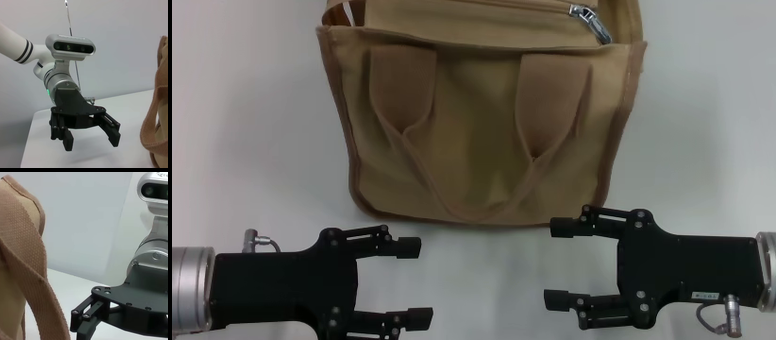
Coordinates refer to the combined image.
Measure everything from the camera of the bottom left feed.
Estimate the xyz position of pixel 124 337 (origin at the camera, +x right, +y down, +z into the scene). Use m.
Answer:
(0.064, 0.129, 0.609)

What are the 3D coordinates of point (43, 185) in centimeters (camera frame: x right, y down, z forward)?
(-9.6, -16.5, 89.1)

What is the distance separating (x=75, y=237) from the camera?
3.032 feet

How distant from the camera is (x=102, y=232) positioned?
0.919 meters

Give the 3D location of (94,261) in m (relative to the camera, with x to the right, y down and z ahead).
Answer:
(0.027, 0.013, 0.941)

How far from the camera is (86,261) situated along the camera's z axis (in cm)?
94.2

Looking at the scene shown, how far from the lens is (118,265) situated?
1.521 metres

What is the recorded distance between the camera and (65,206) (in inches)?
35.58

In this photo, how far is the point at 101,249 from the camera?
3.057 feet

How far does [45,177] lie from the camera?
88.7 cm

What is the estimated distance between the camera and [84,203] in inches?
35.48

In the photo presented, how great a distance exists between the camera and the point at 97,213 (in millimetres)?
907

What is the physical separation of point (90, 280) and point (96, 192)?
217 mm
